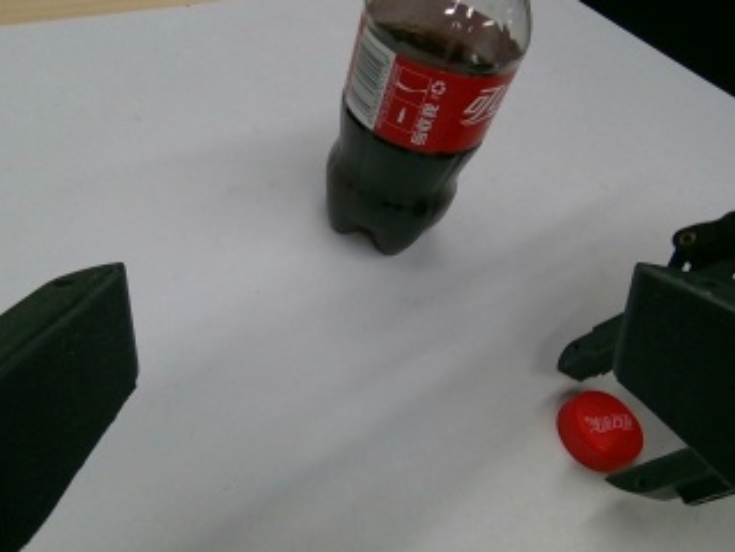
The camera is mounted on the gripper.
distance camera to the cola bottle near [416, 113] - 17.8 cm.
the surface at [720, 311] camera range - 7.4 cm.
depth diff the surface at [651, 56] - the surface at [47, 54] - 20.7 cm.
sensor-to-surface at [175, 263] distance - 20.6 cm.
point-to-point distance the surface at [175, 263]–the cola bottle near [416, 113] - 11.5 cm.
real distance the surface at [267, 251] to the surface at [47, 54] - 18.3 cm.
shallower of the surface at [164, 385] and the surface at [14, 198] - The surface at [164, 385].
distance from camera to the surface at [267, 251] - 22.3 cm.
